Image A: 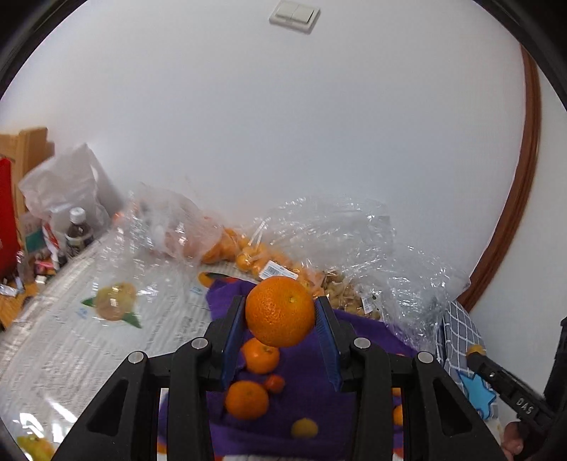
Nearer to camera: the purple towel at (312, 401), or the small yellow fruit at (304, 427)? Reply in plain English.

Should be the small yellow fruit.

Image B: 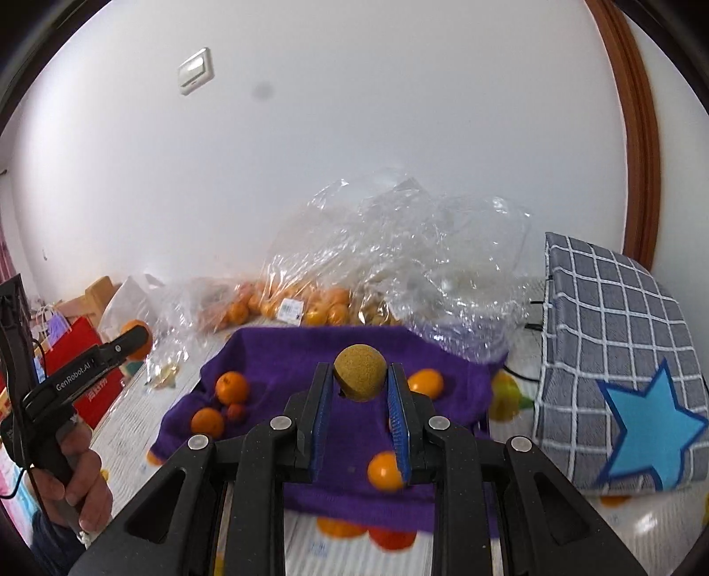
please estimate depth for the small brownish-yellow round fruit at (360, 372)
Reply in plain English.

Somewhere near 109 millimetres.

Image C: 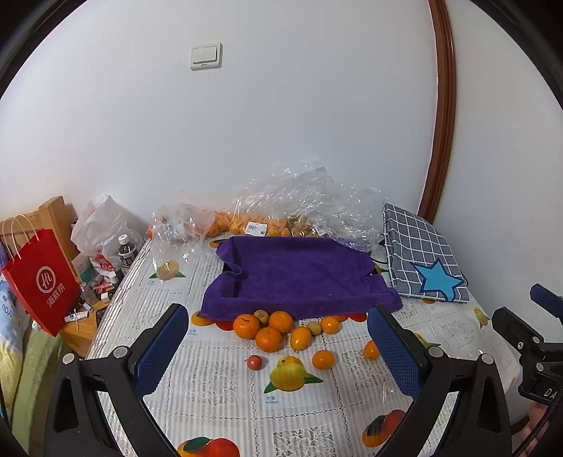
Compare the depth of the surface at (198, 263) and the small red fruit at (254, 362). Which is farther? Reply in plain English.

the surface at (198, 263)

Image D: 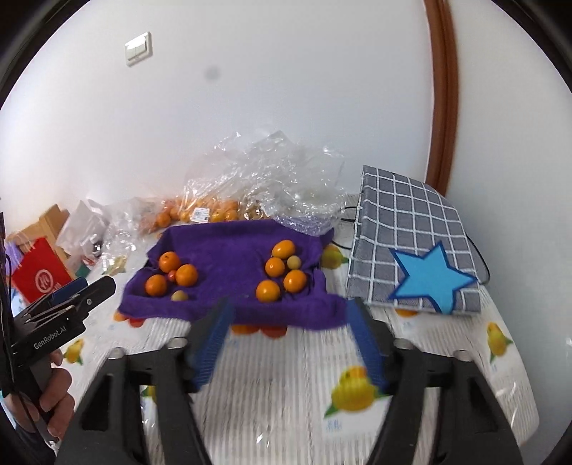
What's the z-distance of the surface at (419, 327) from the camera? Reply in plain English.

I'd say 261 millimetres.

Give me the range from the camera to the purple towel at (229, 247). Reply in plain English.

436 millimetres or so.

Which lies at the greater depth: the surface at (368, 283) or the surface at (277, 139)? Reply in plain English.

It would be the surface at (277, 139).

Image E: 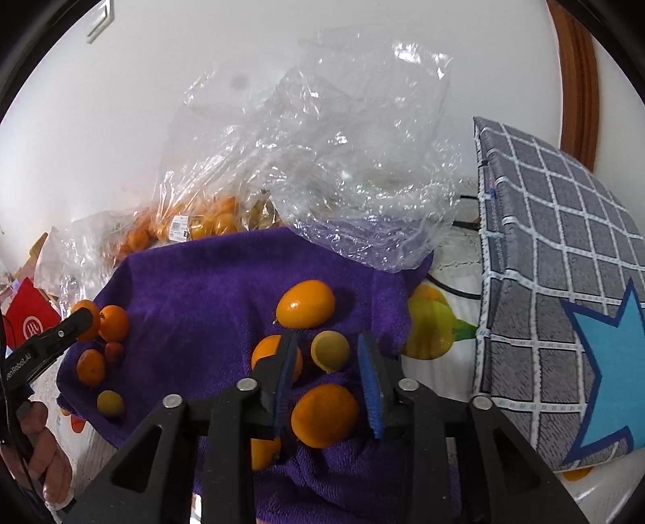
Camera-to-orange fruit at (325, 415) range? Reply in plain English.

105 millimetres, roughly.

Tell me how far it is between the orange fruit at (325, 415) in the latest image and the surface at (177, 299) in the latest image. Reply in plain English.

About 202 millimetres.

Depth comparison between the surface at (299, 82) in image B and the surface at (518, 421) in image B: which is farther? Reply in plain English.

My answer is the surface at (299, 82) in image B.

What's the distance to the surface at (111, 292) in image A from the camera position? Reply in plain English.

Roughly 199 millimetres from the viewpoint.

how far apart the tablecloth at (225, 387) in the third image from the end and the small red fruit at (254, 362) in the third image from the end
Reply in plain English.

~60 millimetres

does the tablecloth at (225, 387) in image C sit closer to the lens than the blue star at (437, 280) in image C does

Yep

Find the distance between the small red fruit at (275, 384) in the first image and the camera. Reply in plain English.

I'd say 192 millimetres.

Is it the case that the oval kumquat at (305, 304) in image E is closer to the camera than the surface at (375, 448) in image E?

Nope

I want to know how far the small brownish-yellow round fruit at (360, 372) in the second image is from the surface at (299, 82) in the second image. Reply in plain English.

Straight line: 461 millimetres.

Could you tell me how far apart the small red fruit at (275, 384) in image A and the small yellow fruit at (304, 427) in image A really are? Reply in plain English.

Estimated: 57 millimetres.

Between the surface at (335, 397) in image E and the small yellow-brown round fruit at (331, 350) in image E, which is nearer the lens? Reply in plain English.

Looks like the surface at (335, 397) in image E.

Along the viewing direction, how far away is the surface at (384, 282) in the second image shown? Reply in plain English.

Approximately 365 millimetres.

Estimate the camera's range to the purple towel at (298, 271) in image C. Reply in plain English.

Around 483 millimetres.

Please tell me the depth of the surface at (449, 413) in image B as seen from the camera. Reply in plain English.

The surface at (449, 413) in image B sits about 238 millimetres away.

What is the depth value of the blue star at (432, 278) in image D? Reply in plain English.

Its depth is about 298 millimetres.

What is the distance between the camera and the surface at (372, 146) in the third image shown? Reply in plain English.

600 millimetres, roughly.

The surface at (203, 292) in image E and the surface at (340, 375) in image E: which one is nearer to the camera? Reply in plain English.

The nearer one is the surface at (340, 375) in image E.

